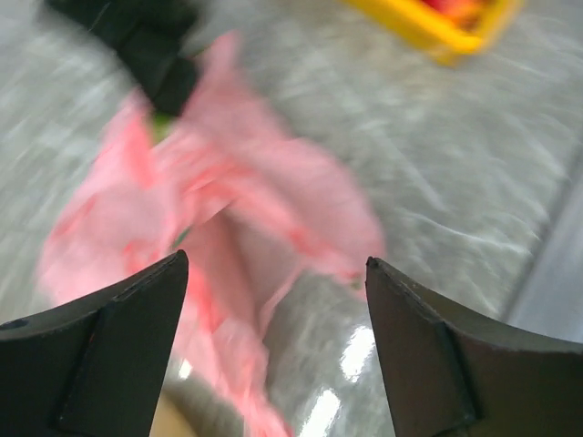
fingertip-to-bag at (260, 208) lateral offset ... 2.4 cm to the left
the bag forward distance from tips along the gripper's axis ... 14.1 cm
